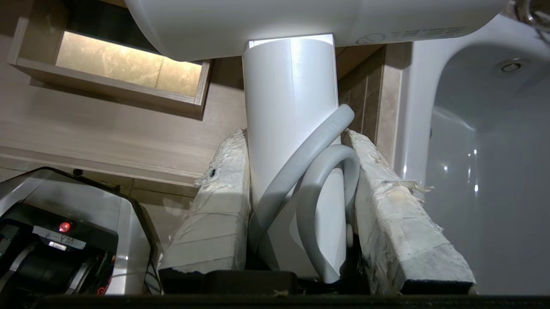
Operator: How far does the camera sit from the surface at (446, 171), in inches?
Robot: 39.8
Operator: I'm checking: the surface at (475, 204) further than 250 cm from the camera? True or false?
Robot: false
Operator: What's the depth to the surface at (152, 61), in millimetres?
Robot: 802
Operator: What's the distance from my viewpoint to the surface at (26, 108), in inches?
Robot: 26.7
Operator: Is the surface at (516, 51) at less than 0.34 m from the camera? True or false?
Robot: false
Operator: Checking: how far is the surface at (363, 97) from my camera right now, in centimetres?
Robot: 64.6
